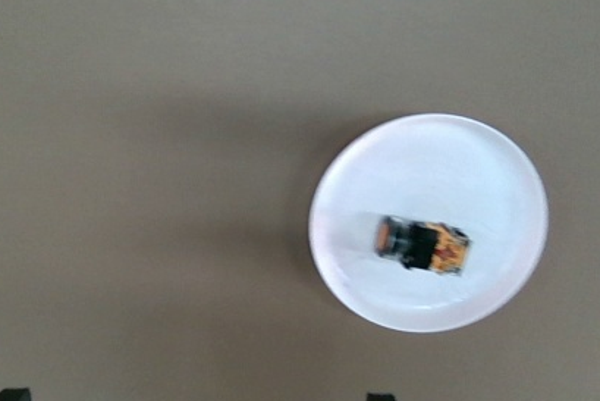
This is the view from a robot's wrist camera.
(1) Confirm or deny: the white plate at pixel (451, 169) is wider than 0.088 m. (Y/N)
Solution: Y.
